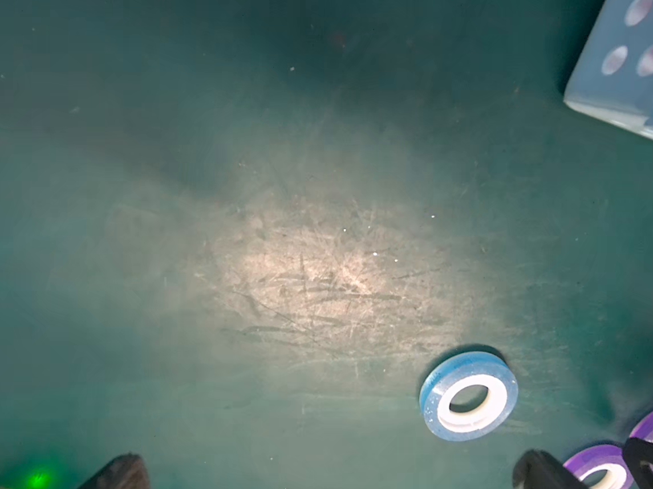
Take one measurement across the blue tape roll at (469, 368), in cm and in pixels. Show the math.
Real size: about 5.5 cm
Edges: (427, 426), (507, 366)
Size in the image = sqrt((507 - 427)^2 + (426 - 366)^2) = 100 px
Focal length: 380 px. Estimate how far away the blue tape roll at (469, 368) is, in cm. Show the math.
Depth = focal length * real size / size in the image = 380 * 5.5 / 100 = 20.9 cm
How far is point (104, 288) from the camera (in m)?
0.167
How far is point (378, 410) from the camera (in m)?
0.218
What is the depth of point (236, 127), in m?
0.147
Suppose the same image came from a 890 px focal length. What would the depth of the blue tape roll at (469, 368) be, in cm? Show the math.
Depth = focal length * real size / size in the image = 890 * 5.5 / 100 = 49.0 cm
